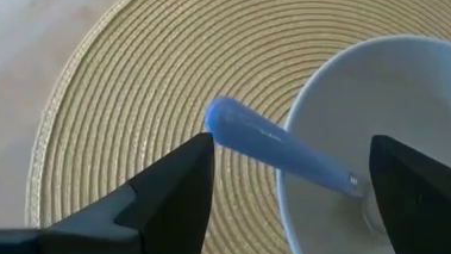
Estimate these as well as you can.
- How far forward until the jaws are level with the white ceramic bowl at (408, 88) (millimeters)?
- Close to 141 mm.
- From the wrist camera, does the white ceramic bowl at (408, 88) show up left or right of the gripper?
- Right, judging by the image.
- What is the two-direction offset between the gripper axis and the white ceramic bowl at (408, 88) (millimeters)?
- Move the gripper 84 mm right and 31 mm down.
